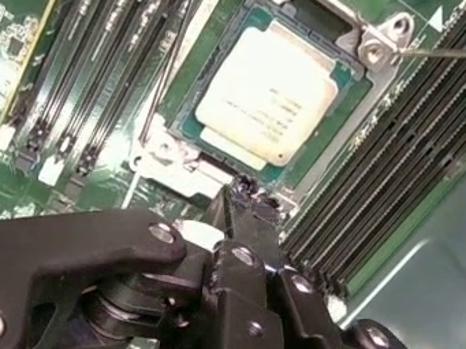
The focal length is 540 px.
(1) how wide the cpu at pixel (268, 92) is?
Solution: 1.7 inches
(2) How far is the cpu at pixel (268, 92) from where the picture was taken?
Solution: 7.8 inches
